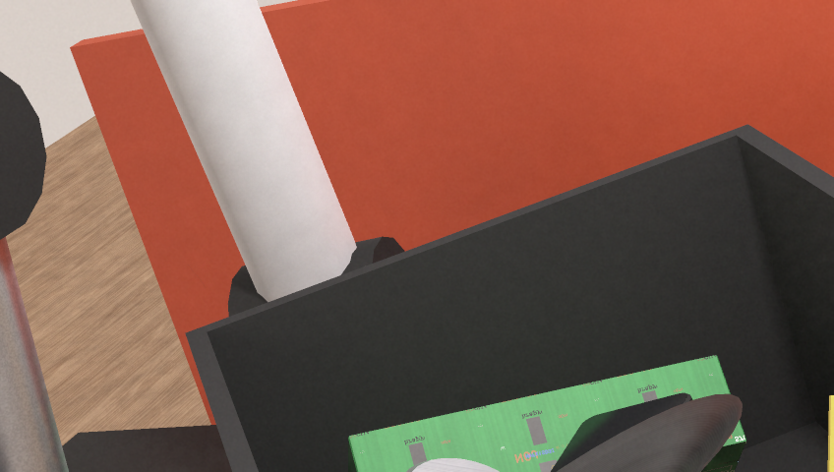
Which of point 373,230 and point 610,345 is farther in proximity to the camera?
point 373,230

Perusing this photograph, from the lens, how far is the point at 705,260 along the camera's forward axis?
1.496m

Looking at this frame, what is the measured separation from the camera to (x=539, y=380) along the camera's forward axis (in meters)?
1.495

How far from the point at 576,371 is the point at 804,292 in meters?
0.162

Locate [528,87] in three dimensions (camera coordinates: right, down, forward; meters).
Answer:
(0.091, -0.122, 1.820)

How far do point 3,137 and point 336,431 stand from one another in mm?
663

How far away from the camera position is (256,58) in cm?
154.6

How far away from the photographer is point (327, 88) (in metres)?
1.917

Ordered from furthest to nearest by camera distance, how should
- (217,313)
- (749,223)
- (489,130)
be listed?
(217,313)
(489,130)
(749,223)

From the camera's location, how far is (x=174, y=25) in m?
1.520

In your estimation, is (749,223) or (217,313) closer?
(749,223)

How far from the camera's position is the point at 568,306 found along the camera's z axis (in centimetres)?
148.5

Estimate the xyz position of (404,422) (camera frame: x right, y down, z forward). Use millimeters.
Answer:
(-8, 124, 1483)

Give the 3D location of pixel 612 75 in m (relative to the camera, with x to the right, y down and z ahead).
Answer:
(0.156, -0.128, 1.778)

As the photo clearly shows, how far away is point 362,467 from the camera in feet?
4.285

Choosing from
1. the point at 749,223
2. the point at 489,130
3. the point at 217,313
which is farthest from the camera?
the point at 217,313

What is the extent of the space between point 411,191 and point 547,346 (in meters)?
0.456

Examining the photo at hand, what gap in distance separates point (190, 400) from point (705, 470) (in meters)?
3.386

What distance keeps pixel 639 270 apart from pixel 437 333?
143 mm

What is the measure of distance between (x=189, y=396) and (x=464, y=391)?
325.0cm

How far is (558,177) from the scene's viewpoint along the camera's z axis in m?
1.844

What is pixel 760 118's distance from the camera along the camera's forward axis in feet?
5.681

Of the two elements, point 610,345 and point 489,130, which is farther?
point 489,130
